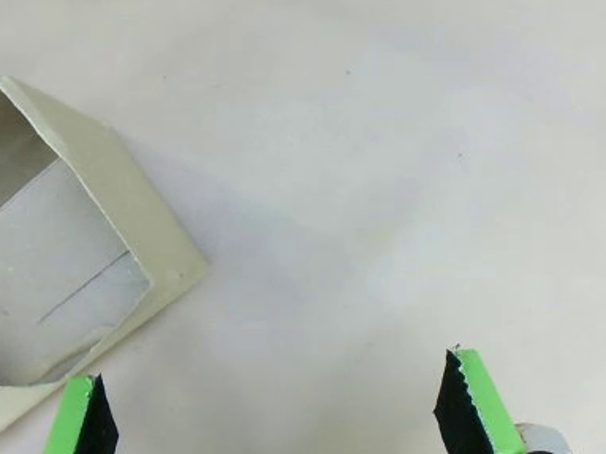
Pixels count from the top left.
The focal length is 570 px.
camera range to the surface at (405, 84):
24 centimetres
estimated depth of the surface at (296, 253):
24 centimetres
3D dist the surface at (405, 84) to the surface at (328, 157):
5 centimetres
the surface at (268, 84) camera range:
25 centimetres
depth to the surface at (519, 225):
24 centimetres
